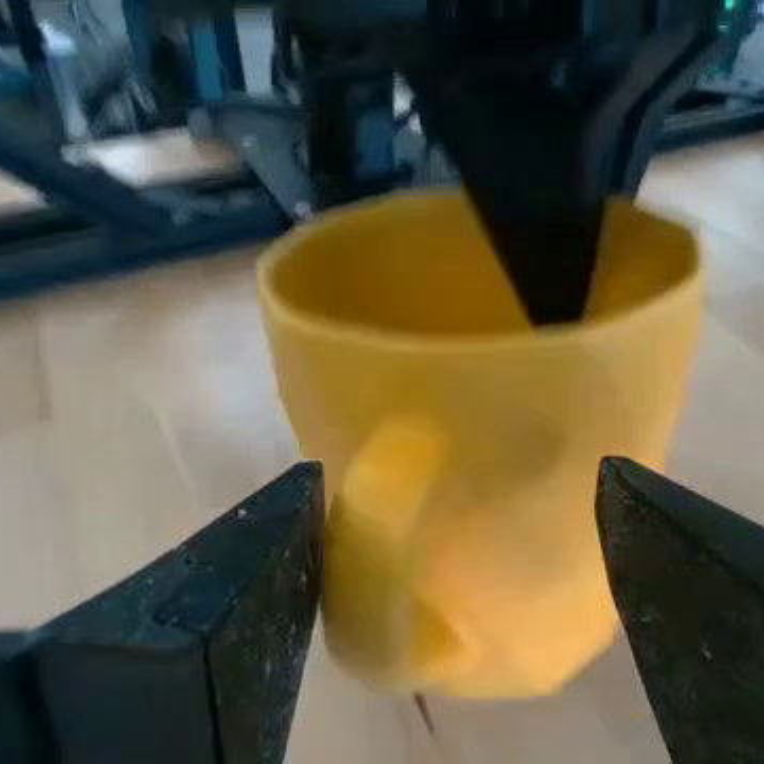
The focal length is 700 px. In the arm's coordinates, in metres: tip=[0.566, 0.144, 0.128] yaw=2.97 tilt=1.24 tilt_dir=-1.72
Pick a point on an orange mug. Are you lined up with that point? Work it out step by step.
Orange mug: at (482, 433)
Going straight down, the gripper lands at: (458, 682)
Error right in the image ≈ 0.004 m
Error up in the image ≈ 0.013 m
Image right, in the arm's axes = (cos(yaw), sin(yaw)) = (cos(2.97), sin(2.97)) = (-0.985, 0.171)
Image up, in the arm's axes = (-sin(yaw), cos(yaw)) = (-0.171, -0.985)
Move = error right × image right + error up × image up = 0.004 × (-0.985, 0.171) + 0.013 × (-0.171, -0.985) = (-0.006, -0.012) m
Target = tip + move = (0.566, 0.144) + (-0.006, -0.012) = (0.560, 0.132) m
Distance to move = √((-0.006)² + (-0.012)²) = 0.013 m
Lined up (within 0.02 m)? 0.013 < 0.02, so yes
